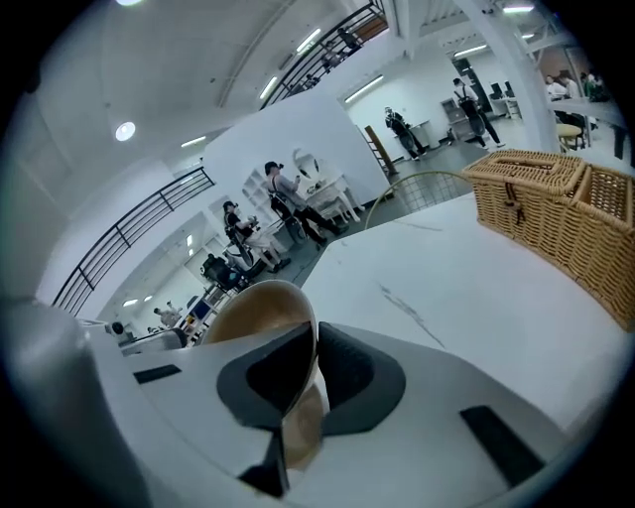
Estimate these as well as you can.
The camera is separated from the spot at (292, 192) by 202 cm.
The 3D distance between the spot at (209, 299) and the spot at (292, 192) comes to 358 cm.
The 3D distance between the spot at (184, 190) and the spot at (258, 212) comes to 265 cm.
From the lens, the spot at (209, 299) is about 341 cm away.
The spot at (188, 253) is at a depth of 428 cm.
